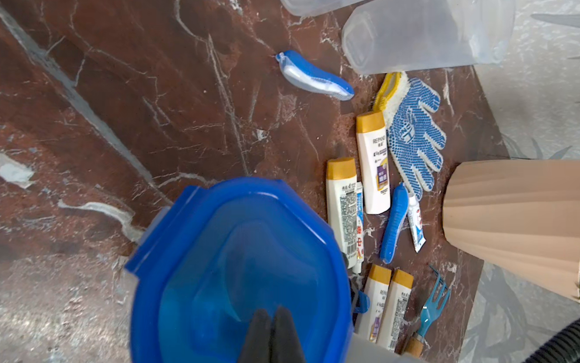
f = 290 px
**What's the distance to point (317, 87) from the camera position in centimetres? Reply in plain English.**
Point (317, 87) lies at roughly 29.6 cm from the camera.

**Between point (516, 117) and point (291, 166), which is further from where the shot was taken? Reply in plain English.**
Between point (291, 166) and point (516, 117), the more distant from the lens is point (516, 117).

**How far does the camera sit from point (18, 265) in centimetres? Reply in plain English.**
The distance from the camera to point (18, 265) comes out to 17.1 cm.

**Give me the depth of point (358, 18). Report lengths in centimetres. Reply in plain English.**
Point (358, 18) lies at roughly 31.0 cm from the camera.

**does point (32, 361) sit closer to the lens than point (508, 20) does
(yes/no)**
Yes.

